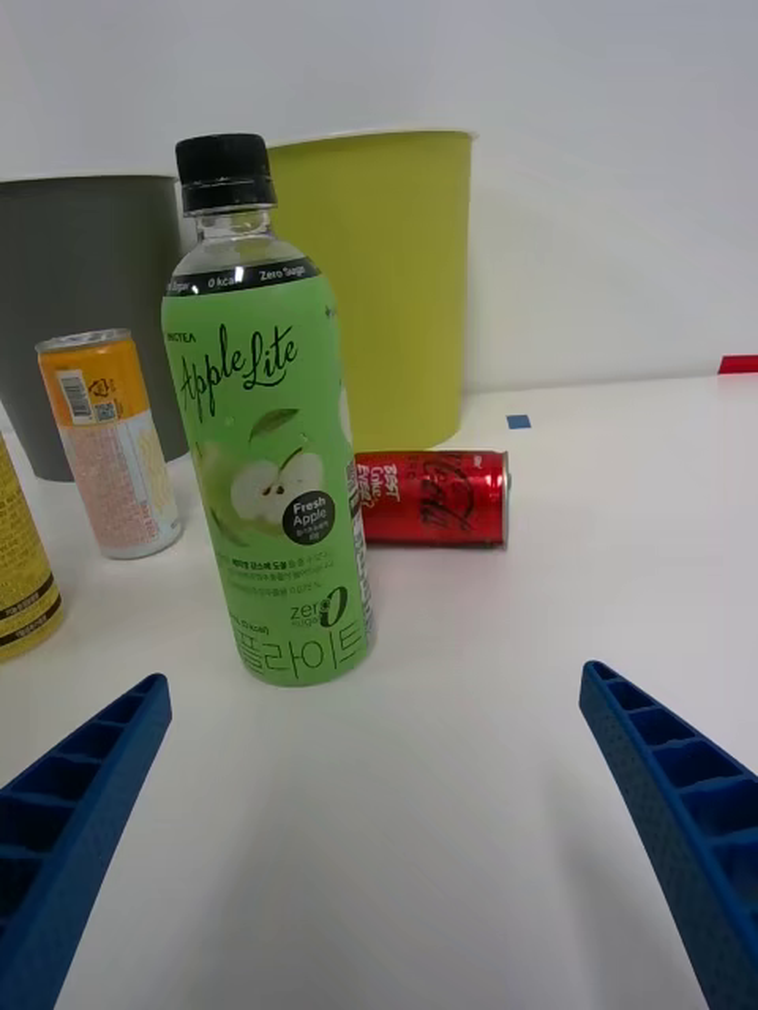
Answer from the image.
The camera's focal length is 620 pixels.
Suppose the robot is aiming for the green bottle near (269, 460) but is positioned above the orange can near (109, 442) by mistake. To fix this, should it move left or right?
right
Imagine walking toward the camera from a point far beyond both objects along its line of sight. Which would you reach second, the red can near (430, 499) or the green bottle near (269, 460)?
the green bottle
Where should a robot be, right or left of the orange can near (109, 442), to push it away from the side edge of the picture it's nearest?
left
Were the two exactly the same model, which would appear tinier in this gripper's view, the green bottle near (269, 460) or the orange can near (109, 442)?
the orange can
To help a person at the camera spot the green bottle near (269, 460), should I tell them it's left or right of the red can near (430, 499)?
left
